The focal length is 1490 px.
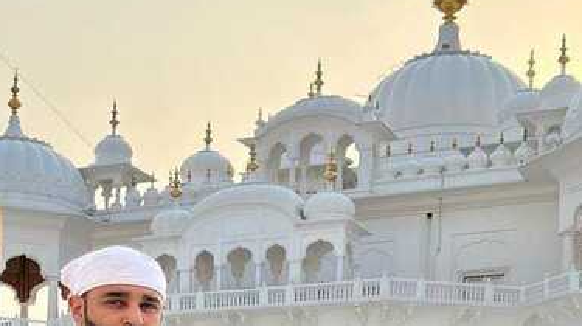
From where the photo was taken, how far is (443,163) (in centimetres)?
3383

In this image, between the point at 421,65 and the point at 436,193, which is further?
the point at 421,65

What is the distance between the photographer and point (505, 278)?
32.2 m

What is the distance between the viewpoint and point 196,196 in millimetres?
36859

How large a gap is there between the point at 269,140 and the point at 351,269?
4.88m

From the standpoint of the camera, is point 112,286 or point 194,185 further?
point 194,185

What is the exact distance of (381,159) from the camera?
34.8 m

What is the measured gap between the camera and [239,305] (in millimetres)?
31482

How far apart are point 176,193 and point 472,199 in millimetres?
7591

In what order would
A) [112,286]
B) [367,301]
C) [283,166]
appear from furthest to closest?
[283,166]
[367,301]
[112,286]

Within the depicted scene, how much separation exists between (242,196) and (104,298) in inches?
1132

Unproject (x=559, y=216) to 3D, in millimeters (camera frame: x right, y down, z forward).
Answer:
(5513, 1111, 31088)

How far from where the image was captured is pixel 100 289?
3.90 m

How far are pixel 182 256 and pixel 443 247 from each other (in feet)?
19.0

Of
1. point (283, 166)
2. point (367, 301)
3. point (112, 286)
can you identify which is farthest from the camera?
point (283, 166)

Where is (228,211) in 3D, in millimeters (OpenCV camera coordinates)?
(-1365, 1075, 32746)

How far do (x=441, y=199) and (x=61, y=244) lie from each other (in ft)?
31.6

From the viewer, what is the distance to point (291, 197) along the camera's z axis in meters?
32.3

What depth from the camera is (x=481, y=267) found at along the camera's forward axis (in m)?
32.5

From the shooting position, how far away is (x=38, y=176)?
36.4 meters

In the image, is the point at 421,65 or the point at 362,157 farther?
the point at 421,65

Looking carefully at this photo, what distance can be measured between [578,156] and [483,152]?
4136 millimetres

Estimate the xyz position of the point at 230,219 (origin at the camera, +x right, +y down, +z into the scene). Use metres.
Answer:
(-1.33, 1.24, 32.71)
